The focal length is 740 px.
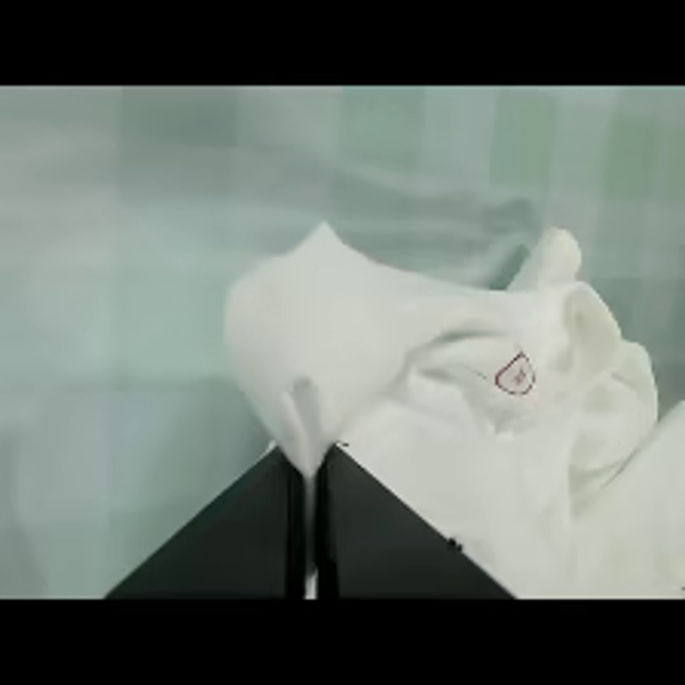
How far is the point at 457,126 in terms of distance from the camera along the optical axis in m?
0.290

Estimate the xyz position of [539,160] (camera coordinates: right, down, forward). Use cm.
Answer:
(9.6, -8.4, 32.0)

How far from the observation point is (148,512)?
0.792 feet

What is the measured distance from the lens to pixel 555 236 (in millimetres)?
321

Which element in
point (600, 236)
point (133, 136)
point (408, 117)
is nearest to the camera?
point (133, 136)

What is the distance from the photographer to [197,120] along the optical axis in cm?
22.9

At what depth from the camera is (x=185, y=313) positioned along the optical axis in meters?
0.237

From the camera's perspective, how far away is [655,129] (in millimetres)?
365

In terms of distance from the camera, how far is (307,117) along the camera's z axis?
0.251 meters

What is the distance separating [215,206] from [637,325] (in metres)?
0.250

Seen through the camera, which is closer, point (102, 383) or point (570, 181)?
point (102, 383)

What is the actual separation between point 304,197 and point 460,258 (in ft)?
0.264

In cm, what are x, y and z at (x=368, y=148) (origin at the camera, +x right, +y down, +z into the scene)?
(1.8, -7.5, 26.8)

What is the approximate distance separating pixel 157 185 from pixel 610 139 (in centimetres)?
22.7

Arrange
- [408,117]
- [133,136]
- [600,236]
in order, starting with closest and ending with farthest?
[133,136], [408,117], [600,236]

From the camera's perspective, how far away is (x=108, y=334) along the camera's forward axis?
0.224m

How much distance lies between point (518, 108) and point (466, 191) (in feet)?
0.147

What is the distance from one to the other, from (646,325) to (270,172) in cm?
24.2

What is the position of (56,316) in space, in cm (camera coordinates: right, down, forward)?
(-7.7, -1.1, 21.4)

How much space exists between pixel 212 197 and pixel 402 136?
8.2 cm

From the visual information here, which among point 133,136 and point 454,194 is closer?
point 133,136

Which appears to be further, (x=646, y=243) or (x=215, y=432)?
(x=646, y=243)

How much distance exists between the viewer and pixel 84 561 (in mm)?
232
